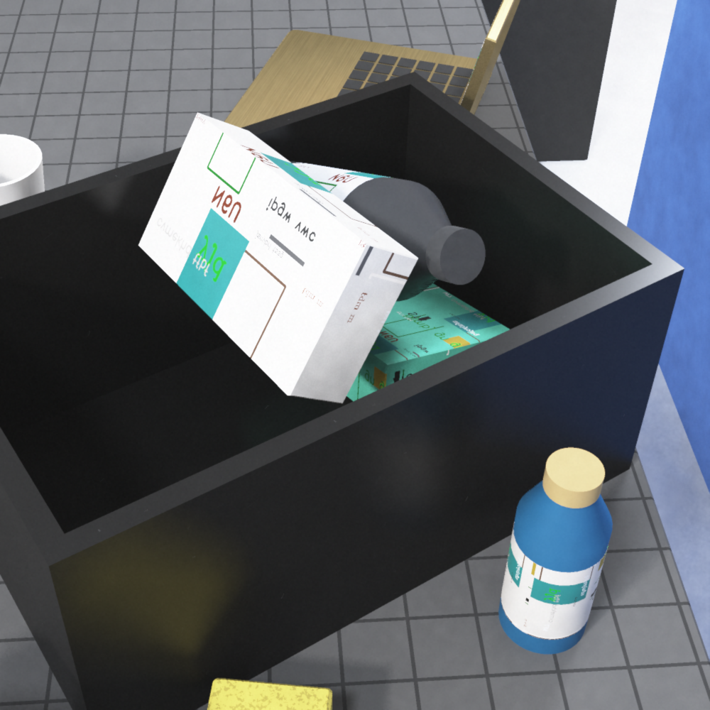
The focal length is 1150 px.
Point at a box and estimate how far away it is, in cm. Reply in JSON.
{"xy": [275, 260], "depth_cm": 61.9}
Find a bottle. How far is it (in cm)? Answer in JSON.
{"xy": [556, 554], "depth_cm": 59.9}
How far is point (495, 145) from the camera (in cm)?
73.9
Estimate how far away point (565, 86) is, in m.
2.02
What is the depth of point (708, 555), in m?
1.47
